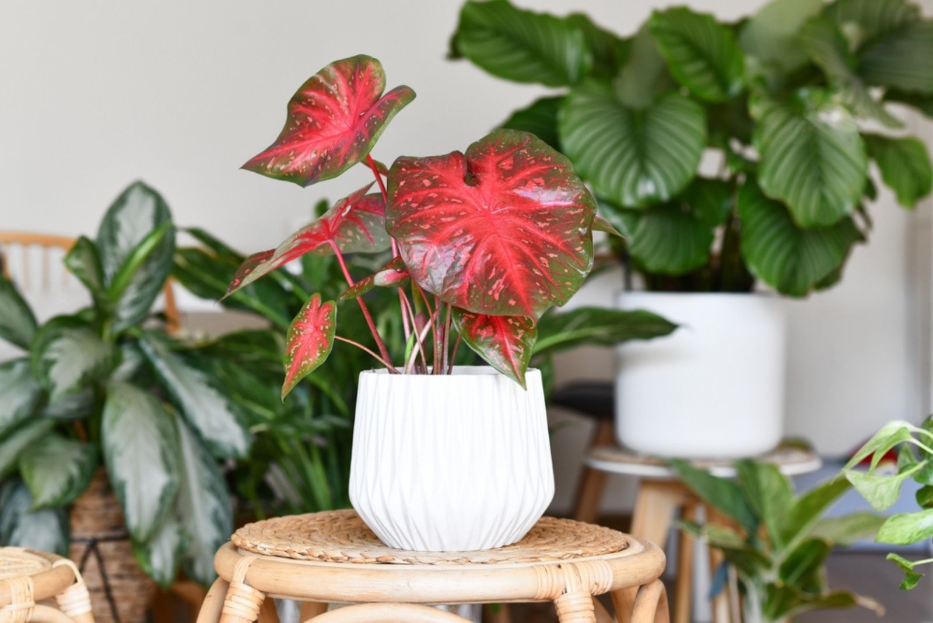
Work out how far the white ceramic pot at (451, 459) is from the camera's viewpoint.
Roughly 3.6 feet from the viewpoint.

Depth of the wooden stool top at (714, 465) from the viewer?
Maybe 6.8 feet.

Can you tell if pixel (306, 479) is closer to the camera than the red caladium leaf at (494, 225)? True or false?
false

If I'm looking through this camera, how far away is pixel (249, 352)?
Looks like 6.5 feet.

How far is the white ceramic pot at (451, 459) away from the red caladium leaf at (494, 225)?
roughly 0.6 feet

